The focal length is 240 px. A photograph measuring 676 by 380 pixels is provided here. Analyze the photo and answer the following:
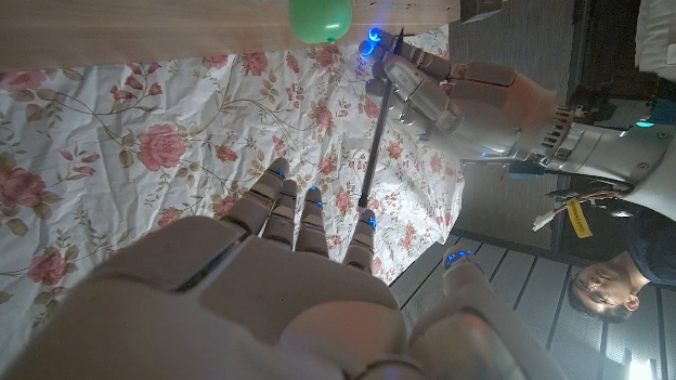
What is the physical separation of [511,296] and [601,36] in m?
1.498

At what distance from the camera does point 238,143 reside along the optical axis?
56.7cm

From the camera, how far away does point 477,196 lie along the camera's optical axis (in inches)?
85.67

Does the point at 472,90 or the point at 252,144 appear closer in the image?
the point at 472,90

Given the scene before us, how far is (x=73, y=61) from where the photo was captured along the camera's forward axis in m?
0.368

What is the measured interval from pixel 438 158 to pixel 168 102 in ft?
3.255

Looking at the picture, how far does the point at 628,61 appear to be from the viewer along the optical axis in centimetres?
112.3

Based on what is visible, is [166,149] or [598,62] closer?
[166,149]

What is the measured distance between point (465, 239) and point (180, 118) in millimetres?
2511

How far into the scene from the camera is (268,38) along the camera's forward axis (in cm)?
48.8

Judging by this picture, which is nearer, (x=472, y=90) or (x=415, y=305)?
(x=472, y=90)

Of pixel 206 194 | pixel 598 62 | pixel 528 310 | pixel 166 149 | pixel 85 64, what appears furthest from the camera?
pixel 528 310

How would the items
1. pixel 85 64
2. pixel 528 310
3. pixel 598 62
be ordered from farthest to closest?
1. pixel 528 310
2. pixel 598 62
3. pixel 85 64

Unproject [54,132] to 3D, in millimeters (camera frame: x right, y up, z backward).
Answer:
(-448, 83, -391)

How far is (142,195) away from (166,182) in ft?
0.145

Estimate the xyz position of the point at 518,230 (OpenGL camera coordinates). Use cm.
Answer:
(155.8, -32.2, -206.9)

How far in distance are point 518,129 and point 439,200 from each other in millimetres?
945

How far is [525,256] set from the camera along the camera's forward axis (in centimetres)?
202.9

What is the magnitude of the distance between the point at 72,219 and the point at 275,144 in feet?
1.267

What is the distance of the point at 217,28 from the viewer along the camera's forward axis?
1.260ft

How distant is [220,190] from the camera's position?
0.558 meters

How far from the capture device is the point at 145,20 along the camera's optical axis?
0.995 feet

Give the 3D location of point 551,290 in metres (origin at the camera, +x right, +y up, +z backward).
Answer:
(1.540, -0.671, -1.711)
